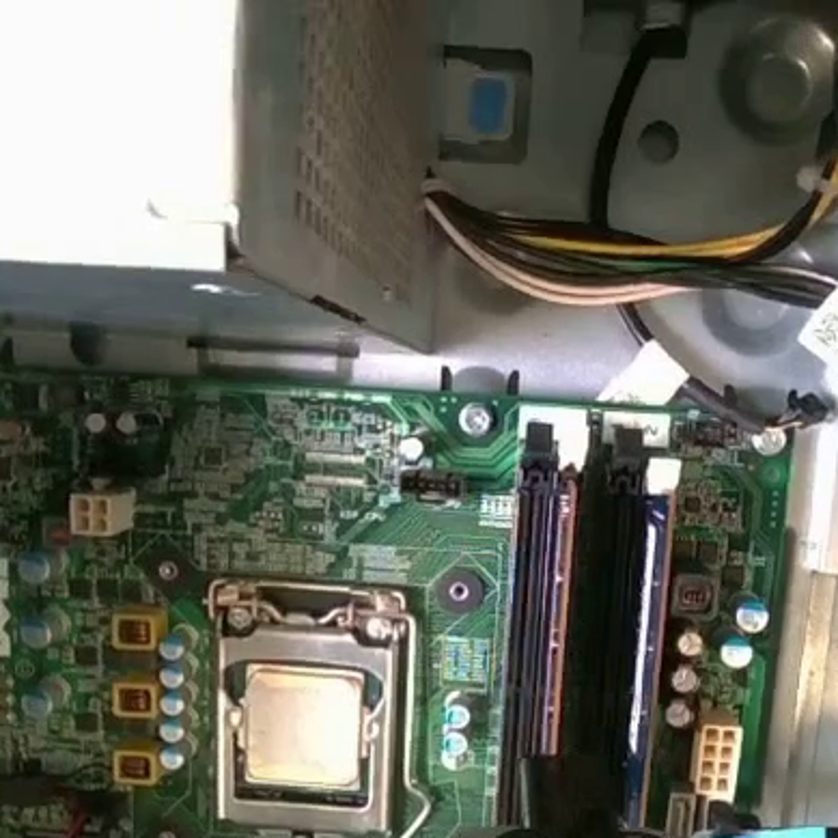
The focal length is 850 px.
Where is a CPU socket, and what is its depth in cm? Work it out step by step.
Position in the image: (315, 658)
Opposite edges: (312, 584), (312, 832)
Apparent span = 832 − 584 = 248 px
True span ≈ 6.6 cm
Depth = focal length × true span ÷ apparent span = 850 × 6.6 ÷ 248 = 22.6 cm
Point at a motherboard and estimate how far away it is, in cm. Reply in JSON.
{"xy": [162, 640], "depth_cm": 21.3}
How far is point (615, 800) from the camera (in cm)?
13.9
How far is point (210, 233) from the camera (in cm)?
6.7
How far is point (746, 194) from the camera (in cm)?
20.9
